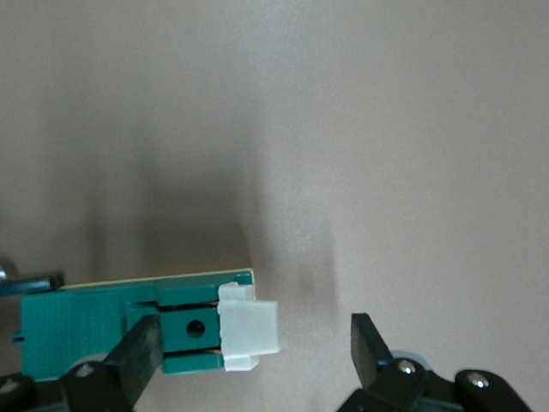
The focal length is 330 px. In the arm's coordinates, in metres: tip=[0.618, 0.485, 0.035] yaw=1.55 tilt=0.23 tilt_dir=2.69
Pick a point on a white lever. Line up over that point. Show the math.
White lever: at (248, 330)
Spot straight below the gripper: (254, 328)
Error right in the picture: about -0.003 m
Error up in the picture: about 0.003 m
Picture right, in the arm's axes = (cos(yaw), sin(yaw)) = (cos(1.55), sin(1.55)) = (0.021, 1.000)
Picture up, in the arm's axes = (-sin(yaw), cos(yaw)) = (-1.000, 0.021)
Move = error right * picture right + error up * picture up = -0.003 * (0.021, 1.000) + 0.003 * (-1.000, 0.021) = (-0.003, -0.003) m
New position = tip + move = (0.618, 0.485) + (-0.003, -0.003) = (0.615, 0.482) m
Length of the move = sqrt((-0.003)^2 + (-0.003)^2) = 0.004 m
Lined up already (within 0.02 m)? 0.004 < 0.02, so yes
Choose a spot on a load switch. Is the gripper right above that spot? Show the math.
Load switch: at (104, 318)
Spot straight below the gripper: (254, 328)
Error right in the picture: about -0.077 m
Error up in the picture: about 0.004 m
Picture right, in the arm's axes = (cos(yaw), sin(yaw)) = (cos(1.55), sin(1.55)) = (0.021, 1.000)
Picture up, in the arm's axes = (-sin(yaw), cos(yaw)) = (-1.000, 0.021)
Move = error right * picture right + error up * picture up = -0.077 * (0.021, 1.000) + 0.004 * (-1.000, 0.021) = (-0.006, -0.077) m
New position = tip + move = (0.618, 0.485) + (-0.006, -0.077) = (0.612, 0.408) m
Length of the move = sqrt((-0.006)^2 + (-0.077)^2) = 0.077 m
Lined up (within 0.02 m)? 0.077 >= 0.02, so no
